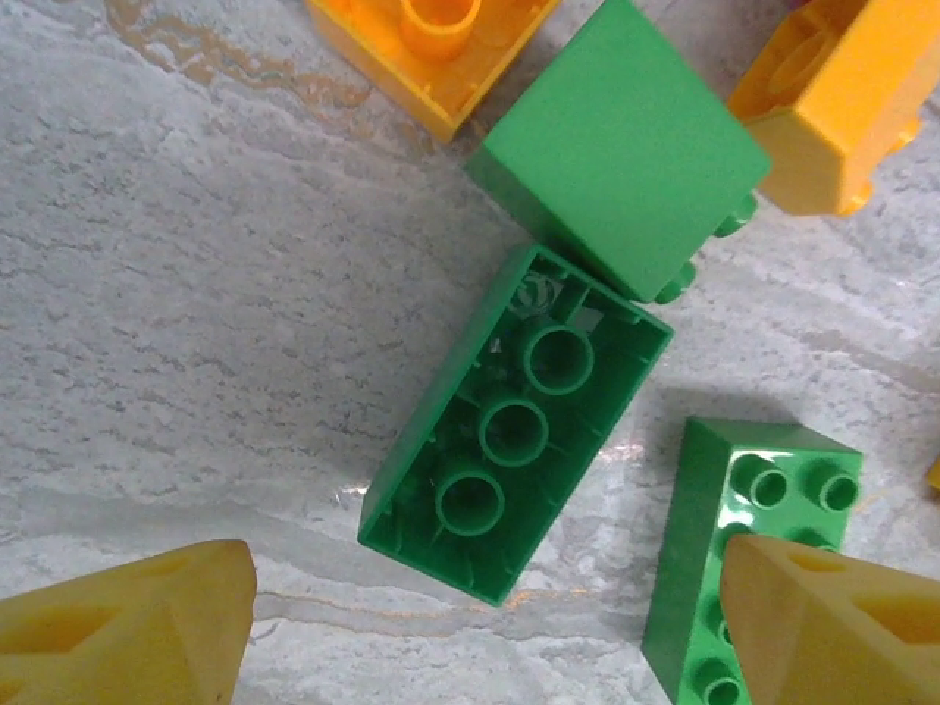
> Of the two ends of the x-interval covering the studs-up green lego at <742, 514> and the upside-down green lego at <514, 426>, which, left or right, is set by the upside-down green lego at <514, 426>?
(1) right (2) left
(2)
> In the horizontal range covered by the studs-up green lego at <742, 514> and the upside-down green lego at <514, 426>, is the studs-up green lego at <742, 514> at the right or left end?
(1) right (2) left
(1)
> If the photo is rotated 90 degrees clockwise, which ends up farther left: the upside-down green lego at <514, 426> or the square green lego at <617, 147>?
(1) the square green lego (2) the upside-down green lego
(2)
